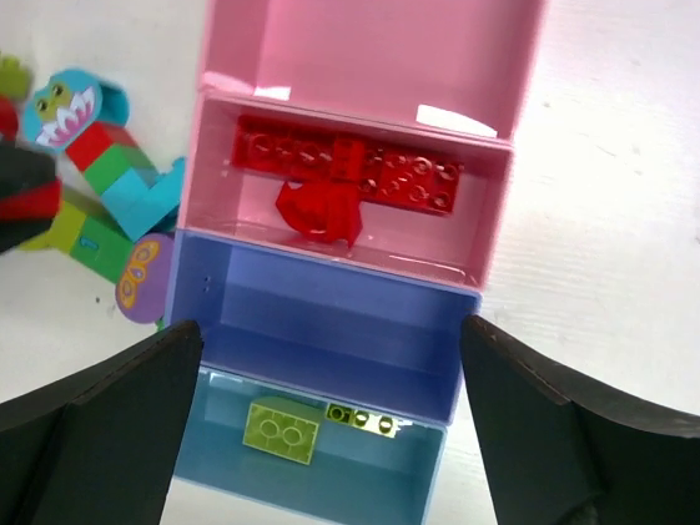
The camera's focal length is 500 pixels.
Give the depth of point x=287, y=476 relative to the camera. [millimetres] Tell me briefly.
It's roughly 311 mm from the lens.

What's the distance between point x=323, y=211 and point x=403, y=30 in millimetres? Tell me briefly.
Roughly 123 mm in a straight line.

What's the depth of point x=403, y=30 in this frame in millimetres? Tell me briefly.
305 mm, roughly.

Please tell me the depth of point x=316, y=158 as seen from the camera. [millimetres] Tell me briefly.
About 303 mm.

